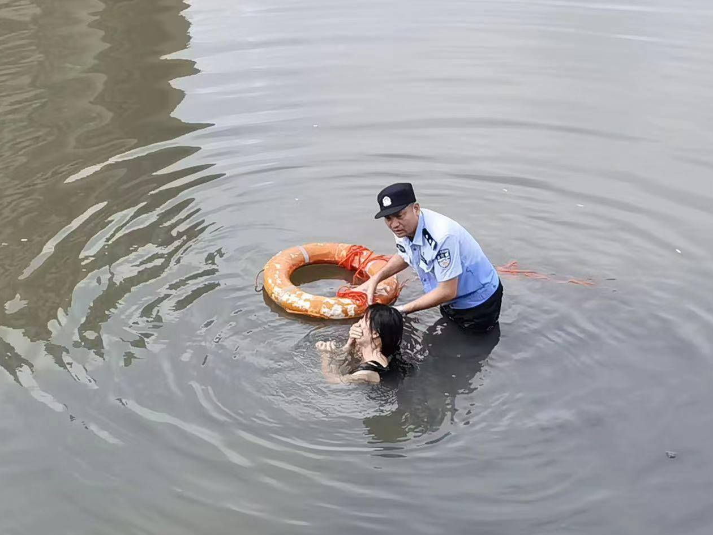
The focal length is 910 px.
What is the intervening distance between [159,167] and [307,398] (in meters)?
4.86

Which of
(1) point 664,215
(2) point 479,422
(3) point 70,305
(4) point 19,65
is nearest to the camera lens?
(2) point 479,422

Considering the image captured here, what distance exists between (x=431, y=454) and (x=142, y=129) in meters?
7.09

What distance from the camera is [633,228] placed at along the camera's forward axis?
31.7 ft

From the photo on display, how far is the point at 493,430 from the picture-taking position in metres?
6.86

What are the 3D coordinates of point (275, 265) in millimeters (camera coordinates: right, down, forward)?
(-780, -16, 8744)

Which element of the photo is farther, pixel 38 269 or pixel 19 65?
pixel 19 65

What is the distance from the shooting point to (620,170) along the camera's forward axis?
35.7ft

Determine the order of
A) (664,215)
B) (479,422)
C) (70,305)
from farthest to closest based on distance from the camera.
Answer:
1. (664,215)
2. (70,305)
3. (479,422)

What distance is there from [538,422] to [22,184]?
6723mm

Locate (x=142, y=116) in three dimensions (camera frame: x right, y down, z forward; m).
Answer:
(-2.91, -2.04, 12.37)

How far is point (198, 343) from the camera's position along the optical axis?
7.87 m

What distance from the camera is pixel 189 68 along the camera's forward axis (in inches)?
552

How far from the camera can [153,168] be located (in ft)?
36.0

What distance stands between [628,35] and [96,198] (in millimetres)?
9230

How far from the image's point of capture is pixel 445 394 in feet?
24.2

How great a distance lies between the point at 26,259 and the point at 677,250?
21.3 ft

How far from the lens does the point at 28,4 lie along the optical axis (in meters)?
16.5

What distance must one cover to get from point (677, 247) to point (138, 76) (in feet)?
27.0

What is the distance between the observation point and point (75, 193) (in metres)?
10.4

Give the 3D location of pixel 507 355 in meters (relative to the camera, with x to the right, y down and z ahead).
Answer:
(1.29, 0.76, 7.80)

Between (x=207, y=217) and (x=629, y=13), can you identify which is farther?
(x=629, y=13)
